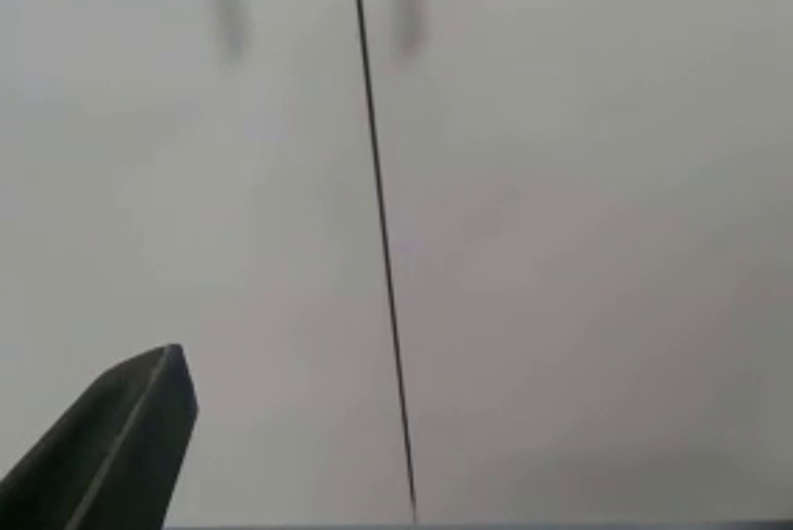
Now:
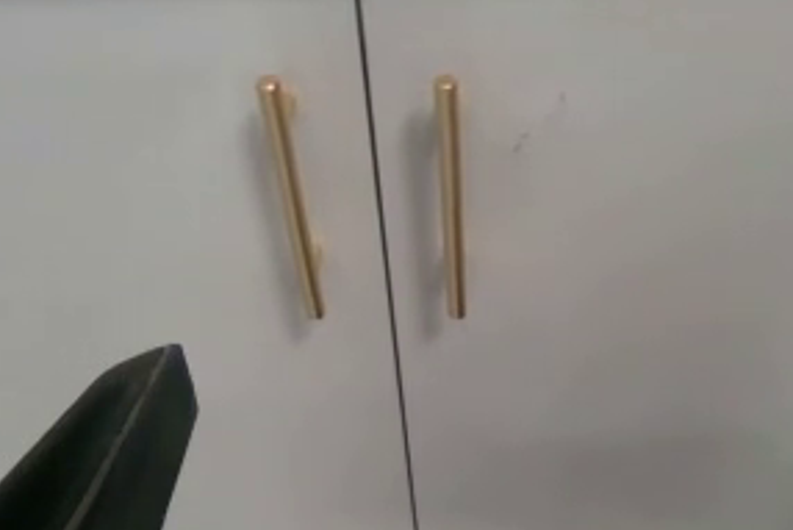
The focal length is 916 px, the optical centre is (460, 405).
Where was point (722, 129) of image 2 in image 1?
out of view
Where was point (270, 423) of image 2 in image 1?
[200, 186]
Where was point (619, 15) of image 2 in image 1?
out of view
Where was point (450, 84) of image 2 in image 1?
out of view
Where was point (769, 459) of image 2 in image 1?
out of view
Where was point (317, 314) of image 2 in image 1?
out of view
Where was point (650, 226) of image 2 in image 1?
out of view
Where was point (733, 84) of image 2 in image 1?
out of view
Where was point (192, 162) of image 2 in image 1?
out of view
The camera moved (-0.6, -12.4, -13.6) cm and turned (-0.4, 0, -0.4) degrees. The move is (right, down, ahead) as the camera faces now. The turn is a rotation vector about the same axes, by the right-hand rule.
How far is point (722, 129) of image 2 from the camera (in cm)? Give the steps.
In image 1: out of view, so can't triangulate
Depth by eye: about 43.2 cm
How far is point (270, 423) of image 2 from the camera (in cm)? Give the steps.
In image 1: (200, 186)
Lens distortion: small
With the camera's turn undone = (200, 186) rotated by (0.4, 0, 0.4) degrees = (201, 177)
Disparity in y = 177 - 423 = -246 px
Pixels from centre = 177 - 405 = -228 px
Depth = (focal length * move down - pixels from centre * move ahead) / disparity = (916 * (-12.4) - (-228) * (-13.6)) / (-246) = (-11358.4 - 3100.8) / (-246) = -14459.2 / (-246) = 58.8 cm
